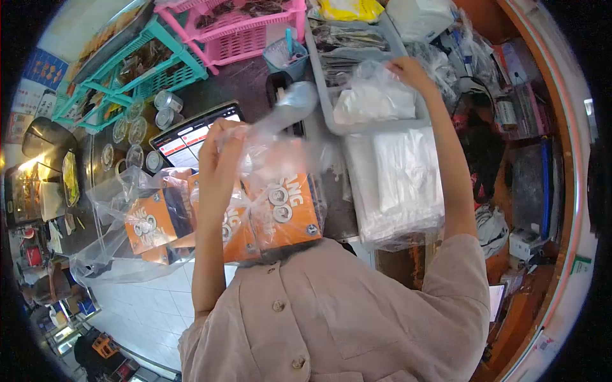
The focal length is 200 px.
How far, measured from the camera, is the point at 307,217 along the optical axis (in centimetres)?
32.6

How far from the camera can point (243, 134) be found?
196 millimetres

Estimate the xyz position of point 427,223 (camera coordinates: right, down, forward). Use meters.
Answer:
(0.369, 0.104, 0.495)

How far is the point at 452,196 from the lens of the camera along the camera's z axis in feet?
0.87

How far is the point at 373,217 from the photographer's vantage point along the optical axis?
18.91 inches

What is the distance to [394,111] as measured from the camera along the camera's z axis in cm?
41.1

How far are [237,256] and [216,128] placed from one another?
228 millimetres

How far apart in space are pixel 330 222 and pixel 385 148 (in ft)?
0.79

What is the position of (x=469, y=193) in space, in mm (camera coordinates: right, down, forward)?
(280, 8, 242)

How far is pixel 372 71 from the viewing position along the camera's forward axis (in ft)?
1.23

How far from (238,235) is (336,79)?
435mm

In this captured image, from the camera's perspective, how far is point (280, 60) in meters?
0.42

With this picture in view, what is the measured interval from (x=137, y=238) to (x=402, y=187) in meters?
0.67

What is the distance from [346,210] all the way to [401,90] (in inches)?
13.21

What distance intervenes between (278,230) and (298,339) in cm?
19.1

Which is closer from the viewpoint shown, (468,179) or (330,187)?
(468,179)

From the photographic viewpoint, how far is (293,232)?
324mm

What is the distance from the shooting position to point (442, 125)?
0.897 ft

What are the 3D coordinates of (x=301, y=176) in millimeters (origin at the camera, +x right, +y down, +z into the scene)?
(-3, -20, 323)
